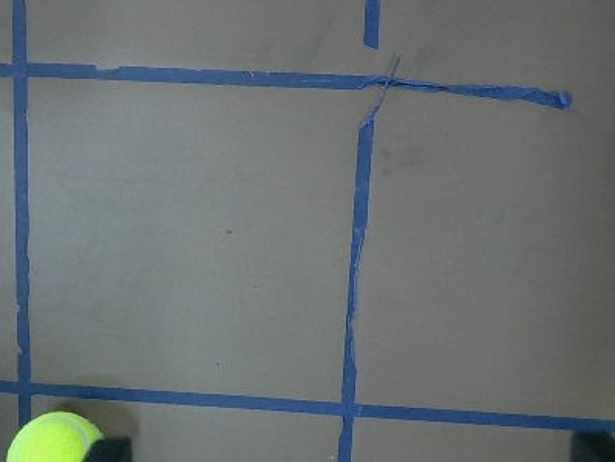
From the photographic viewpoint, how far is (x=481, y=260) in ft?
1.717

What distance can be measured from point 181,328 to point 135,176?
119 millimetres

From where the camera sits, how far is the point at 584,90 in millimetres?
496

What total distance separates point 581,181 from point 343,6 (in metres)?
0.208

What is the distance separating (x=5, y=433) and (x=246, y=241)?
240mm

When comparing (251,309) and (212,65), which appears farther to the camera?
(251,309)

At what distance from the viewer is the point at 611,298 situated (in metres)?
0.528

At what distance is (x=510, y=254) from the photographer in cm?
52.2

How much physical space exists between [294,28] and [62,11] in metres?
0.162

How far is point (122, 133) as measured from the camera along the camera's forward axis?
1.657 ft

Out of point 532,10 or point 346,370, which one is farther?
point 346,370

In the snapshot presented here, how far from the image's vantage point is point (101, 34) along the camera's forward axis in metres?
0.490

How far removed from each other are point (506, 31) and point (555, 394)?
0.269 meters

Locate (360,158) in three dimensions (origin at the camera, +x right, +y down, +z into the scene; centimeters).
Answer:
(3.8, -5.1, 50.6)

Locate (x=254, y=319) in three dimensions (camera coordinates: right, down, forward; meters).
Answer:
(-0.040, 0.065, 0.536)

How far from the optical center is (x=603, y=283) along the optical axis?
525 mm

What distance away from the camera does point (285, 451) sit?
0.559 metres

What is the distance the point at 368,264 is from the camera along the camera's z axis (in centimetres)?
52.5

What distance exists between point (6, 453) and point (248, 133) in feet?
1.022

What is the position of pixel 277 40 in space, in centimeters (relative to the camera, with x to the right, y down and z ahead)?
(-2.1, -13.1, 48.7)

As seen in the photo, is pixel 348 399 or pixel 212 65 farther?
pixel 348 399
